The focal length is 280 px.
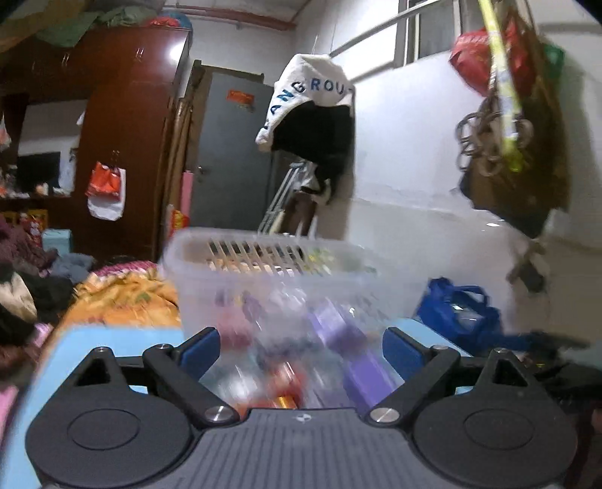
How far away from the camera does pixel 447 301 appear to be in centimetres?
73.5

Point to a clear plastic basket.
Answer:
[263, 271]

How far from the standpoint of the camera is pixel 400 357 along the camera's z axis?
116mm

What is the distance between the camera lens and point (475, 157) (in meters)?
0.522

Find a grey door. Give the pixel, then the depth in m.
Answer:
[225,158], 2.525 m

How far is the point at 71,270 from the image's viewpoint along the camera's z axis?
1000 mm

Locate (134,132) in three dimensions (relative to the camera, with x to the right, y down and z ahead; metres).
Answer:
(-1.383, -1.116, 1.836)

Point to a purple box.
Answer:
(339, 331)

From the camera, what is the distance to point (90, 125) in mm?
1640

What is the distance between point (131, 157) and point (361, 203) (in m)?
1.895

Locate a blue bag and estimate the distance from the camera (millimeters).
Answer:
(463, 312), 684 millimeters

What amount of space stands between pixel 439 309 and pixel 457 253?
0.742 feet

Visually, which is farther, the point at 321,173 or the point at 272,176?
the point at 272,176

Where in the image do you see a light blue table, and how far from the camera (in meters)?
(93, 339), 0.274 meters

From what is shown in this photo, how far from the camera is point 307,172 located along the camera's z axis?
1.526 metres

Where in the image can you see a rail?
(383, 25)

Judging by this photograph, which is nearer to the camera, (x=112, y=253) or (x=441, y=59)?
(x=441, y=59)

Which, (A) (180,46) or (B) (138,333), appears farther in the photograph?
(A) (180,46)

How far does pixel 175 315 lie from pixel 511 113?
41.79 inches

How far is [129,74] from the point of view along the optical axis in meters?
1.622

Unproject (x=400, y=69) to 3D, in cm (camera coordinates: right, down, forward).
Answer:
(46.8, -92.7, 101.5)

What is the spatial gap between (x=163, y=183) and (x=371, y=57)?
6.582 feet

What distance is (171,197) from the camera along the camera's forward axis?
2.399 metres
